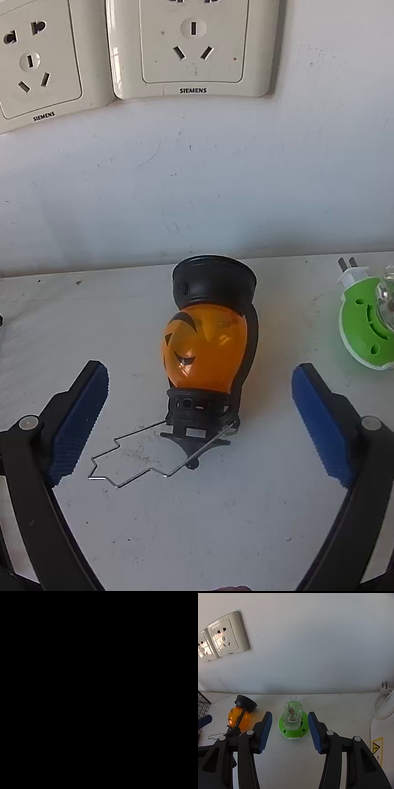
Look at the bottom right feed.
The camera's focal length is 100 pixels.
The surface at (321, 709) has a depth from the camera of 219 millimetres.
The photo places the surface at (281, 645) at a depth of 154 millimetres.
Measured from the camera, the surface at (366, 660) is 162 millimetres away.
The depth of the surface at (267, 722) is 96 millimetres.
In this image, the depth of the surface at (245, 680) is roughly 229 millimetres.
Of the surface at (223, 674) and the surface at (352, 743), the one in front from the camera's view is the surface at (352, 743).
